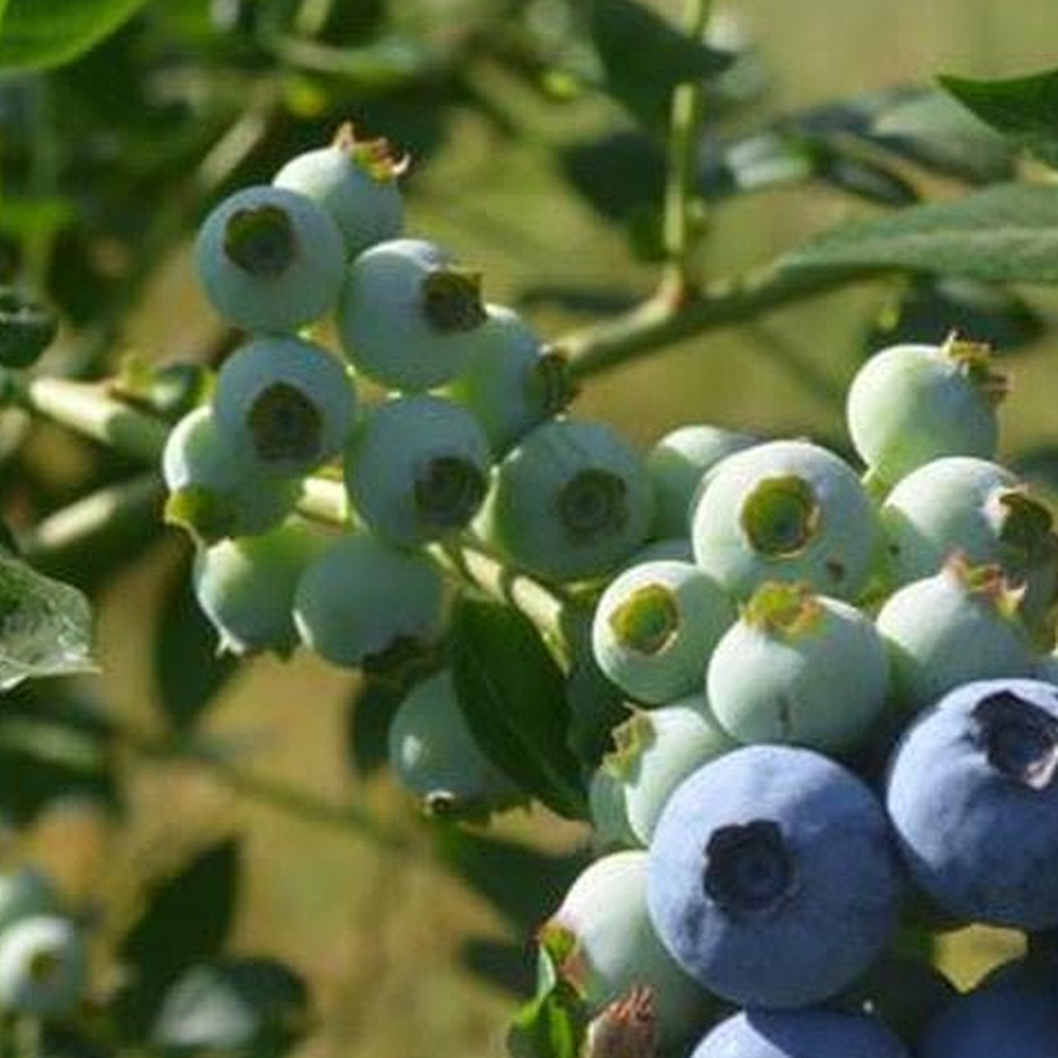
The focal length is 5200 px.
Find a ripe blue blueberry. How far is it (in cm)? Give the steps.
Position in the image: (774, 877)
Opposite edges: (745, 749), (803, 1003)
Size in the image = √((803 − 745)² + (1003 − 749)²) = 261 px
True size ≈ 1.4 cm
Distance from the camera = focal length × true size / size in the image = 5200 × 1.4 / 261 = 27.9 cm
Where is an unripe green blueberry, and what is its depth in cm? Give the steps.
Position in the image: (785, 521)
Opposite edges: (693, 507), (877, 534)
Size in the image = √((877 − 693)² + (534 − 507)²) = 186 px
True size ≈ 1.1 cm
Distance from the camera = focal length × true size / size in the image = 5200 × 1.1 / 186 = 30.8 cm
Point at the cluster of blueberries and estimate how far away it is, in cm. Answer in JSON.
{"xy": [790, 725], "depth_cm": 29.5}
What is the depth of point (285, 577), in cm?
34.9
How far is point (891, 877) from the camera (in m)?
0.291
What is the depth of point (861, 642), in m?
0.297
